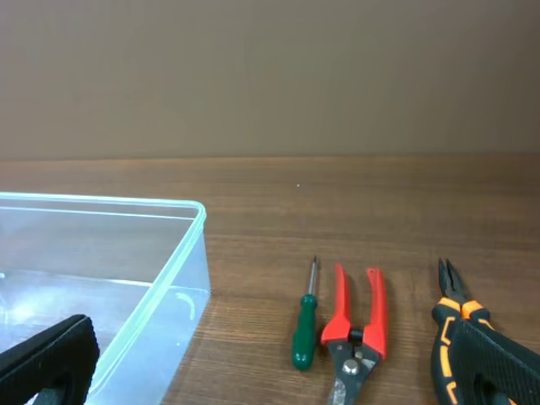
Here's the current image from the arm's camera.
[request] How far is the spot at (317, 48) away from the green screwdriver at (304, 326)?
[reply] 41.0cm.
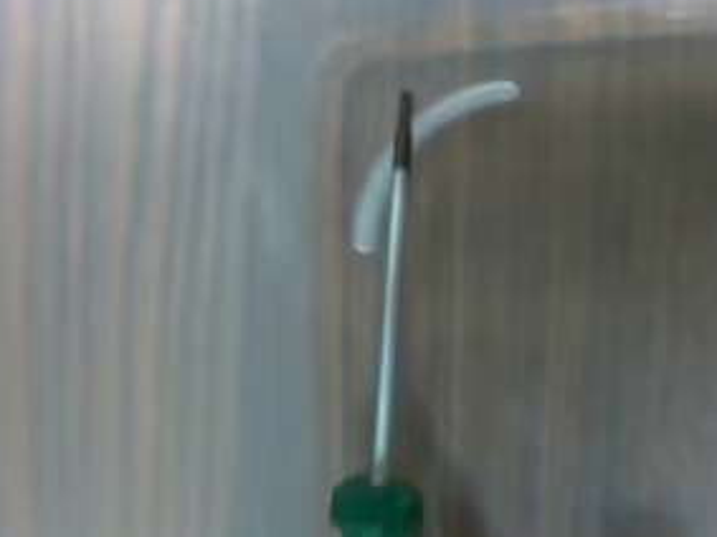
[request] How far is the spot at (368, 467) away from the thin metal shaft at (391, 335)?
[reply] 2.5cm.
